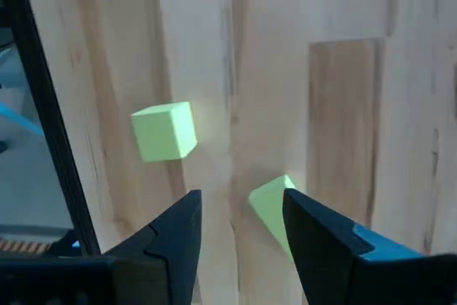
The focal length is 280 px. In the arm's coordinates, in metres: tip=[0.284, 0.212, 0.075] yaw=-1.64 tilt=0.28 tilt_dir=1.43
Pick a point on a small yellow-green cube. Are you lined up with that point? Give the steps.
Small yellow-green cube: pixel (162, 123)
Spot straight below the gripper: (267, 144)
Error right in the image ≈ -0.059 m
Error up in the image ≈ 0.016 m
Image right, in the arm's axes = (cos(yaw), sin(yaw)) = (cos(-1.64), sin(-1.64)) = (-0.069, -0.998)
Image up, in the arm's axes = (-sin(yaw), cos(yaw)) = (0.998, -0.069)
Move = error right · image right + error up · image up = -0.059 · (-0.069, -0.998) + 0.016 · (0.998, -0.069) = (0.020, 0.058) m
Target = tip + move = (0.284, 0.212) + (0.020, 0.058) = (0.304, 0.270) m
Distance to move = √(0.020² + 0.058²) = 0.061 m
Lined up (within 0.02 m)? 0.061 ≥ 0.02, so no
